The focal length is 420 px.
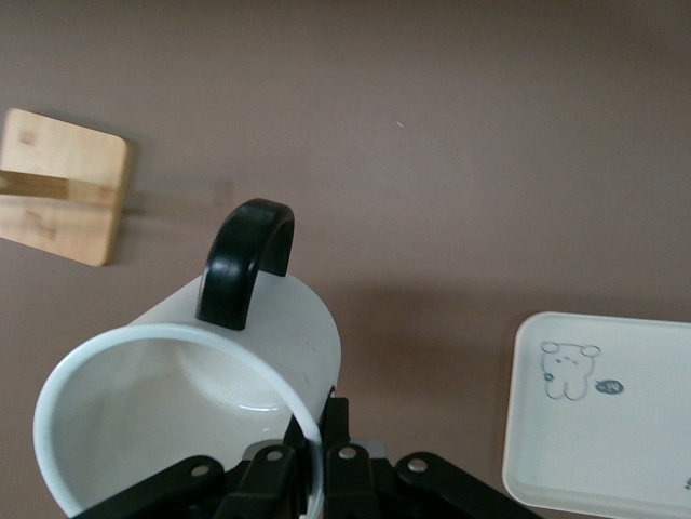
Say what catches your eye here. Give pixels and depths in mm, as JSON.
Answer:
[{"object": "white cup", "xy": [184, 378], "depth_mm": 200}]

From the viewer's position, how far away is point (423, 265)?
0.461m

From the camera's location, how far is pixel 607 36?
0.414 metres

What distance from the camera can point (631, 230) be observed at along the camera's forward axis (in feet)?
1.404

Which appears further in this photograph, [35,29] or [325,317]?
[35,29]

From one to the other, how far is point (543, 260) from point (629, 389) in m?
0.166

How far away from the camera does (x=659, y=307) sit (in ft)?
1.415

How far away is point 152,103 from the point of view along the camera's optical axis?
0.487 metres

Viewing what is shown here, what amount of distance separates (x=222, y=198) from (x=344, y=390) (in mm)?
265

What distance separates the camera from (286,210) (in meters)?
0.146

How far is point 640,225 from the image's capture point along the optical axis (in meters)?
0.426

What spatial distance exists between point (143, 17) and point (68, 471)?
50.8 centimetres

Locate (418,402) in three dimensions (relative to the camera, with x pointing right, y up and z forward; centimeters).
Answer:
(7.9, -15.8, 47.7)

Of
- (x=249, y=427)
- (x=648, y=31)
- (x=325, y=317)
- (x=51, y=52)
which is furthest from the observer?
(x=51, y=52)

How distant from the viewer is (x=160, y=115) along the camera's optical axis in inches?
19.20

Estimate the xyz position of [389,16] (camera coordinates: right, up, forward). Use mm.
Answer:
(43, 263, 441)

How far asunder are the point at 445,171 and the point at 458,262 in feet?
0.324

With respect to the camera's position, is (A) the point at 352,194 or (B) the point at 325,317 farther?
(A) the point at 352,194
